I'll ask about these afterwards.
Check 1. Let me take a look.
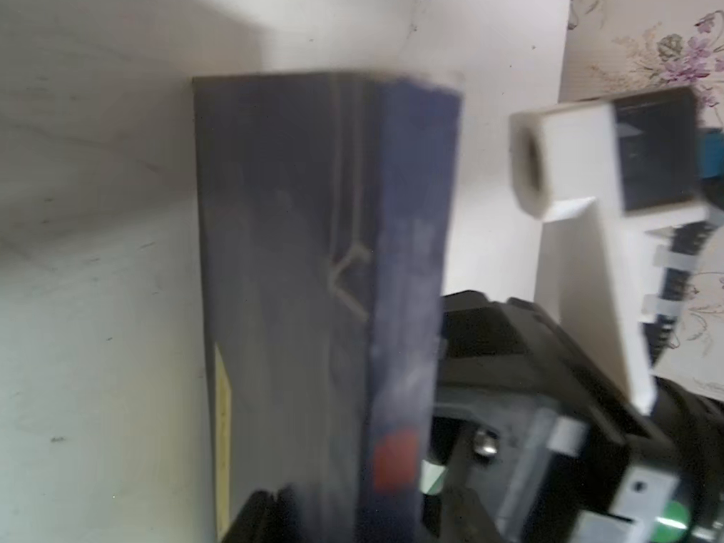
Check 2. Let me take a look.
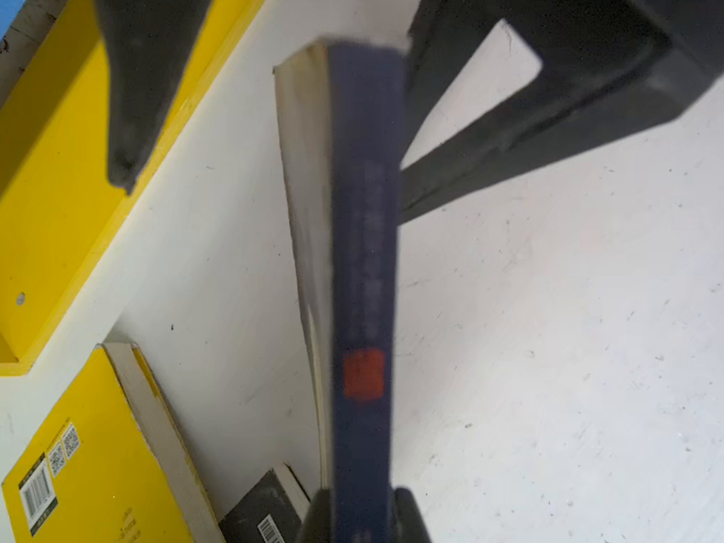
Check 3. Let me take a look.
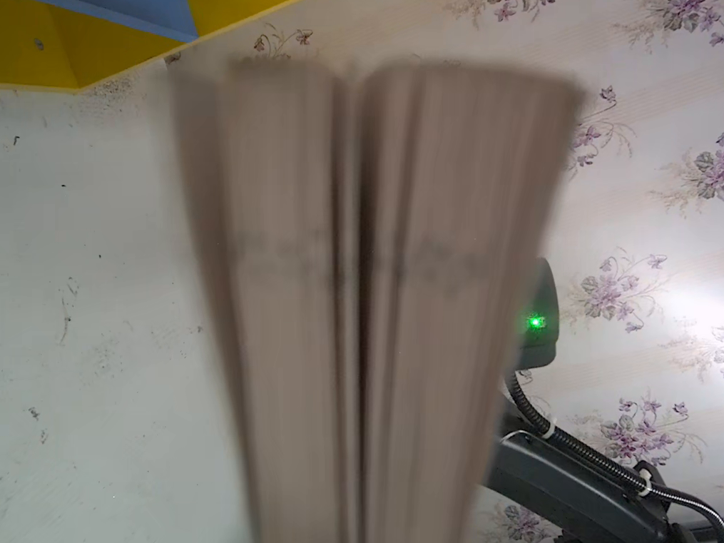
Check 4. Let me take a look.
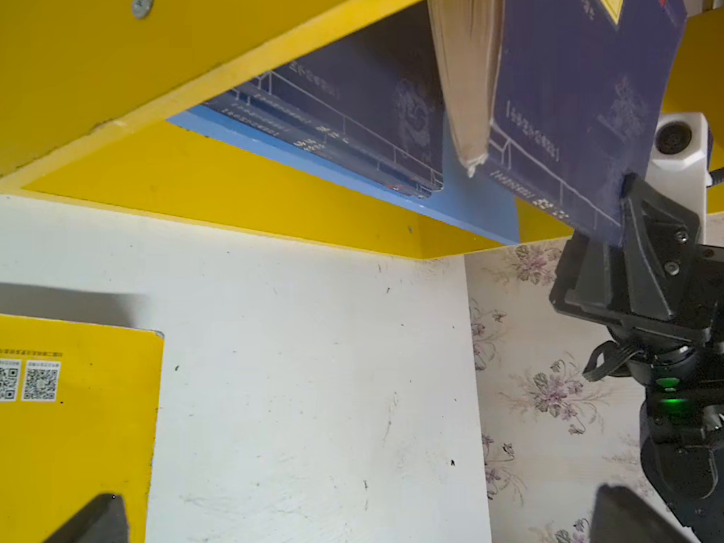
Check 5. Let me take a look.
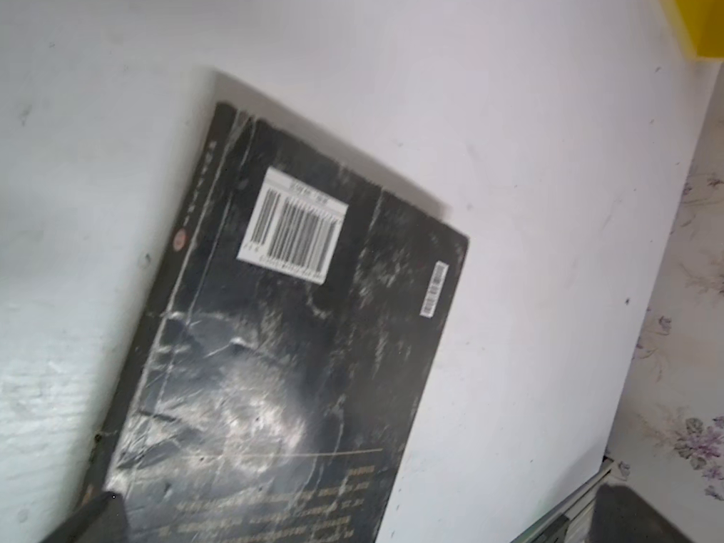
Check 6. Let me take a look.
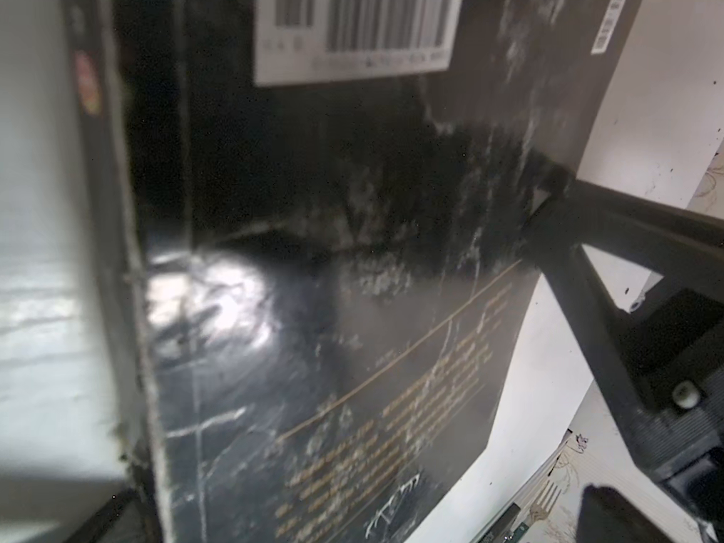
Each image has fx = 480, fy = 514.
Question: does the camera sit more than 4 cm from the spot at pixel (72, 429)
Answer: Yes

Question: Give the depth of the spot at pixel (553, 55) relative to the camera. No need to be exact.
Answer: Looks like 11 cm.

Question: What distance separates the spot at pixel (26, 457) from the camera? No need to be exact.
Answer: That's 8 cm.

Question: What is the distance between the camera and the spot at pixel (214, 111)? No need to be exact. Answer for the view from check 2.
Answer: It's roughly 36 cm from the lens.

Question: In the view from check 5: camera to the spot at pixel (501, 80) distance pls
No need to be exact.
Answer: It's about 26 cm away.

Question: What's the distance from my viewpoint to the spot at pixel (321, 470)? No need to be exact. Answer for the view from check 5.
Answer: 21 cm.

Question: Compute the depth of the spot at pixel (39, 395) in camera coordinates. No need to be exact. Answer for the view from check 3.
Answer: Its depth is about 36 cm.

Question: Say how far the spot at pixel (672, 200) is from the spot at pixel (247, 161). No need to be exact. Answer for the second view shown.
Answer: That's roughly 27 cm.

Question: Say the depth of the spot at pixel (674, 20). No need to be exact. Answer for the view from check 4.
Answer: Somewhere near 27 cm.

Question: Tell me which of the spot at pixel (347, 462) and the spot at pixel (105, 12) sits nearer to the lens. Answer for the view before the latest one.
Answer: The closer one is the spot at pixel (105, 12).

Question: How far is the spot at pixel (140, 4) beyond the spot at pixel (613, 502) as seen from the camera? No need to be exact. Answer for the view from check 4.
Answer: About 8 cm further away.

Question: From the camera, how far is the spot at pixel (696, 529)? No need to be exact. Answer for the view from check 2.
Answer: 22 cm, roughly.

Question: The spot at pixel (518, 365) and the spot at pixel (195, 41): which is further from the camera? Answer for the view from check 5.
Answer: The spot at pixel (518, 365) is farther.

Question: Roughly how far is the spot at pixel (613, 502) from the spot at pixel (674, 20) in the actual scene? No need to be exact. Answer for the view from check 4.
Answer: roughly 29 cm

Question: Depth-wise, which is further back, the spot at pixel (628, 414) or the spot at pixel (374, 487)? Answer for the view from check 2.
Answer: My answer is the spot at pixel (628, 414).

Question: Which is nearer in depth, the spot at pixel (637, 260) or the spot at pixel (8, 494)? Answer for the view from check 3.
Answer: The spot at pixel (8, 494) is closest.

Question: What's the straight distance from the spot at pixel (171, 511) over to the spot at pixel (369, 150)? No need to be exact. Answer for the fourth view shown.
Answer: approx 25 cm

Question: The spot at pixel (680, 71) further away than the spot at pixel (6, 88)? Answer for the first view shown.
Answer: Yes

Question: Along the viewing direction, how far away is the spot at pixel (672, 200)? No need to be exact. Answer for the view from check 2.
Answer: That's 24 cm.

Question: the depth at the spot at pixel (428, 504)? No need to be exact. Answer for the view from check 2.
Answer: 26 cm from the camera.

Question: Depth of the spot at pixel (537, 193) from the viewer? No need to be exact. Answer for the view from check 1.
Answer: Roughly 14 cm.

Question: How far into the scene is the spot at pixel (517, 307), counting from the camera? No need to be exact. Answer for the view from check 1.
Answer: Roughly 19 cm.

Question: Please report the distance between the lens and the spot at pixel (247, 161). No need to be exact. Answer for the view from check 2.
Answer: 35 cm, roughly.

